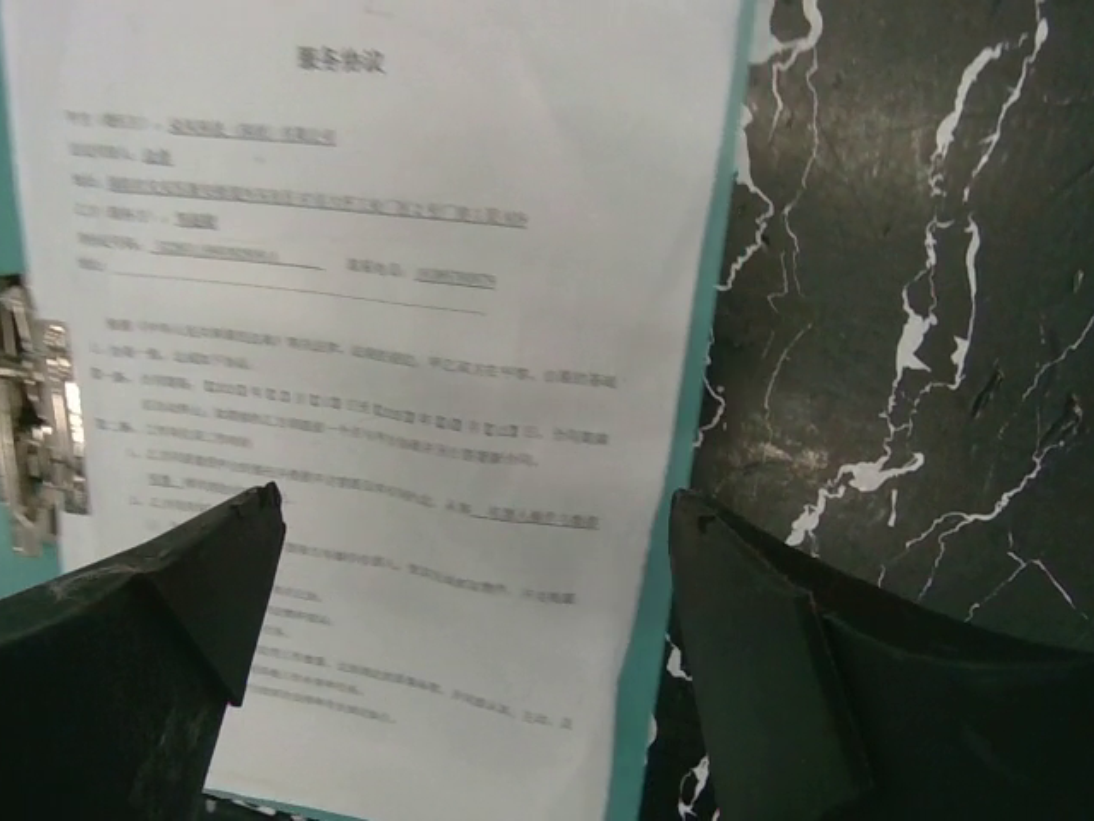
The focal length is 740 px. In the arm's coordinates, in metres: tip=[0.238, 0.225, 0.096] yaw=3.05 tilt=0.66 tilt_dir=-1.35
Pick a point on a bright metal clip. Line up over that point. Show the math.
Bright metal clip: pixel (40, 418)
Spot straight below the gripper: (536, 415)
Error right in the picture ≈ -0.174 m
Error up in the picture ≈ -0.010 m
Picture right, in the arm's axes = (cos(yaw), sin(yaw)) = (cos(3.05), sin(3.05)) = (-0.996, 0.091)
Picture up, in the arm's axes = (-sin(yaw), cos(yaw)) = (-0.091, -0.996)
Move = error right × picture right + error up × picture up = -0.174 × (-0.996, 0.091) + (-0.010) × (-0.091, -0.996) = (0.174, -0.006) m
New position = tip + move = (0.238, 0.225) + (0.174, -0.006) = (0.412, 0.219) m
Length of the move = √(0.174² + (-0.006)²) = 0.174 m
Lined up before the move (within 0.02 m)? 0.174 ≥ 0.02, so no
